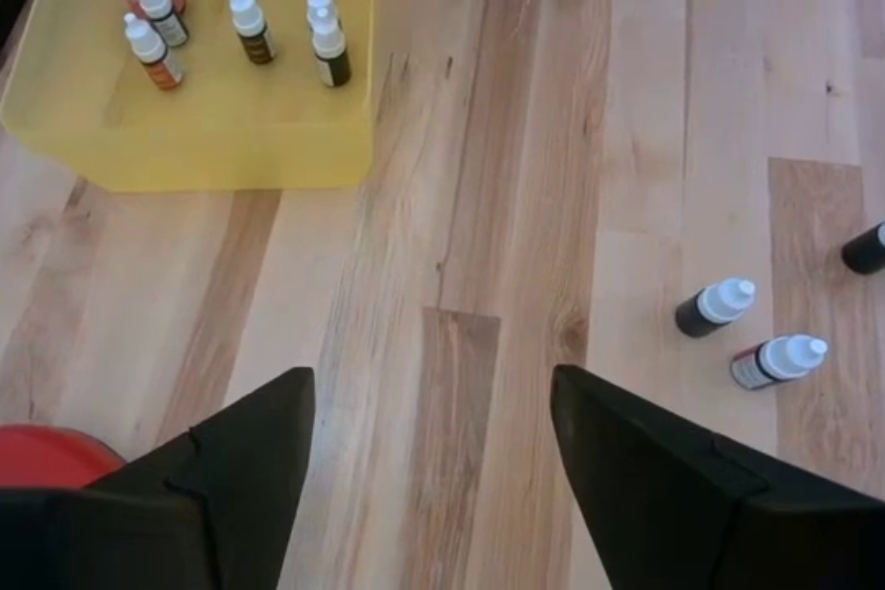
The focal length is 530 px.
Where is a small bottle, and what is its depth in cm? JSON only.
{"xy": [721, 302], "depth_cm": 22.6}
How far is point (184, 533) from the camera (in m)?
0.055
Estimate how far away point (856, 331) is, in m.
0.252
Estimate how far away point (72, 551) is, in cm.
3.8
